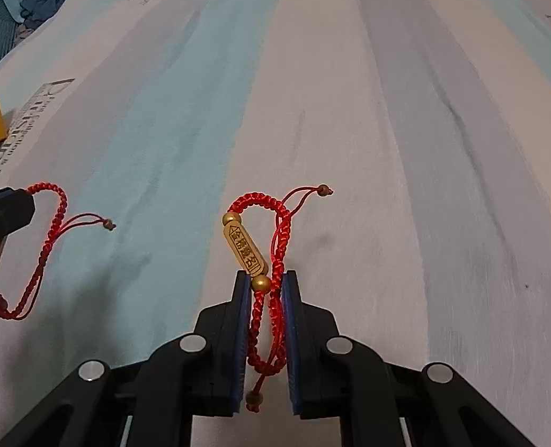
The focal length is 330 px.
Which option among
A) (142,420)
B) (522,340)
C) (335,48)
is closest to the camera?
(142,420)

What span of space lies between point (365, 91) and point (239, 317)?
0.962 ft

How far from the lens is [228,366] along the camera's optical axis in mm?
72

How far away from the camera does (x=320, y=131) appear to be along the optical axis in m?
0.282

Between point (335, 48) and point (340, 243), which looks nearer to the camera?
point (340, 243)

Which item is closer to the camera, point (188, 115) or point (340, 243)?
point (340, 243)

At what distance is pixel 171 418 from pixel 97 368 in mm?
24

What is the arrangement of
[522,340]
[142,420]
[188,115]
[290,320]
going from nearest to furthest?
1. [142,420]
2. [290,320]
3. [522,340]
4. [188,115]

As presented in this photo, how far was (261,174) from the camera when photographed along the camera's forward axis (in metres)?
0.260

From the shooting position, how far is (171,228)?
0.786 feet

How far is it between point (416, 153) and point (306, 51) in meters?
0.209

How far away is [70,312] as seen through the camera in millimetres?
210

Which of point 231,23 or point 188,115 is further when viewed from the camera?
point 231,23

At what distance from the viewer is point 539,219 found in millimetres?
205

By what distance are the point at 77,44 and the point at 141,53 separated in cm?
26.7

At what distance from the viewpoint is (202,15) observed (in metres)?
0.482

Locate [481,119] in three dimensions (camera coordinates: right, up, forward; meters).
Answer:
(0.212, 0.102, 0.273)

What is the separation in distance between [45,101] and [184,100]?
286 millimetres

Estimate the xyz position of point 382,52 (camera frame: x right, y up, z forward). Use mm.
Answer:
(136, 213, 353)

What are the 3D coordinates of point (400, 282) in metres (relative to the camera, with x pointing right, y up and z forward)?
(0.081, -0.039, 0.199)

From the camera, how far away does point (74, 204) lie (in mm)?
268

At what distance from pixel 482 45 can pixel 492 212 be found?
1.057 feet

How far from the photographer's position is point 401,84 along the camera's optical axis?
1.029 ft
